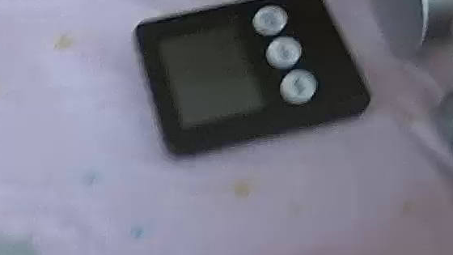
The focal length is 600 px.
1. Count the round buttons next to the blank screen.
There are three round buttons.
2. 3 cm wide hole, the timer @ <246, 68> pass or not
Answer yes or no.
no
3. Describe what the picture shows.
A dark device with a blank screen and round light-coloured buttons lies on a pale surface with small coloured spots, with part of a grey object at the upper right.
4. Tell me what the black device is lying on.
a pale, spotted cloth
